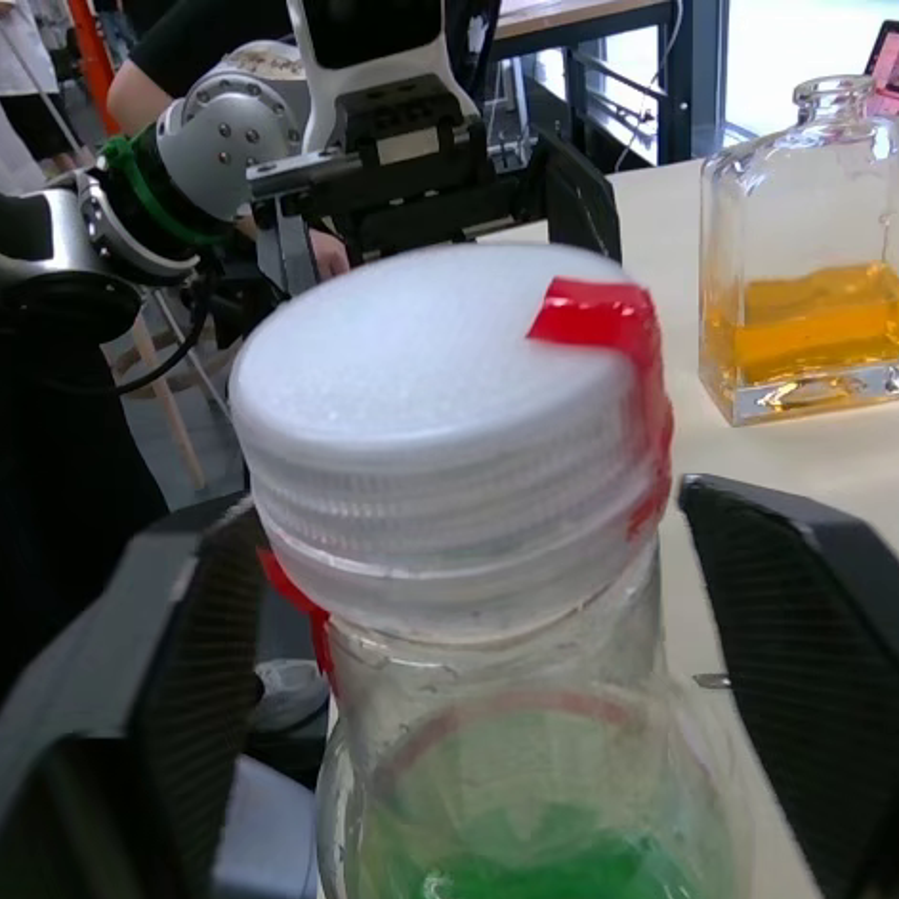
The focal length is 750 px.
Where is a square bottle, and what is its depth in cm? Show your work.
Location: (829, 250)
Opposite edges: (832, 77), (832, 409)
Span in the image = 409 - 77 = 332 px
Actual span: about 14.8 cm
Depth = focal length * actual span / span in the image = 750 * 14.8 / 332 = 33.4 cm
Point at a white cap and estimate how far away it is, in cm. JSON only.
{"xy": [447, 413], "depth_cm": 6.2}
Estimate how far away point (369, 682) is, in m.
0.085
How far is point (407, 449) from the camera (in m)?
0.062
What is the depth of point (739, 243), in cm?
32.7
